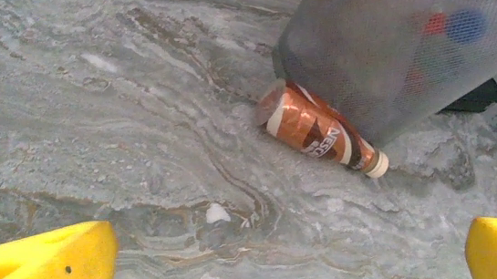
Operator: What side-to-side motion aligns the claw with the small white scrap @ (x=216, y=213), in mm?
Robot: 61 millimetres left
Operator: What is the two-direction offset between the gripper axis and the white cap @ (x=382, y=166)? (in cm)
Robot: 10.8 centimetres right, 16.8 centimetres down
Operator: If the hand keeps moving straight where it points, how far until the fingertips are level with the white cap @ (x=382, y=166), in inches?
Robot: 10.7 inches
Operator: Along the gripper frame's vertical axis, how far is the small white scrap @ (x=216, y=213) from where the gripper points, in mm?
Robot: 144 millimetres down
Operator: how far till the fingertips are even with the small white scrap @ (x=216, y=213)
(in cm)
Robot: 16.7 centimetres
